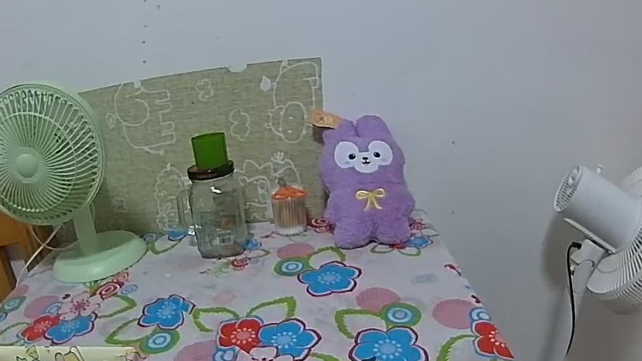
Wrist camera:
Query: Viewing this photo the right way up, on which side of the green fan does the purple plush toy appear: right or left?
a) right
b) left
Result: a
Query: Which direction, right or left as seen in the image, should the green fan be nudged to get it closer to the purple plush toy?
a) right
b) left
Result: a
